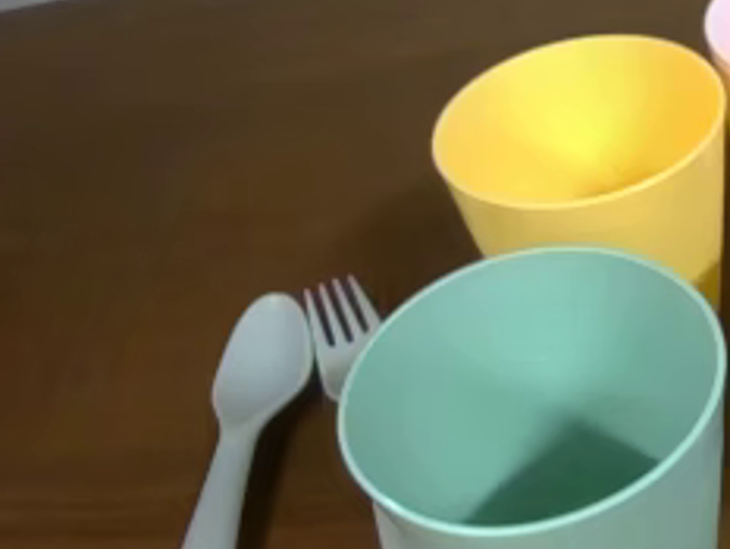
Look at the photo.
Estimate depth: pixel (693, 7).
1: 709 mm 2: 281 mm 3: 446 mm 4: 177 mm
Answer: 3
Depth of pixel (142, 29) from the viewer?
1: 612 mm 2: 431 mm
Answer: 1
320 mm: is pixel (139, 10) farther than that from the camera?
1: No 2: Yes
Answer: 2
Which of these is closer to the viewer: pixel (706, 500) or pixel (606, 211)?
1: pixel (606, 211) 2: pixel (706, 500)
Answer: 2
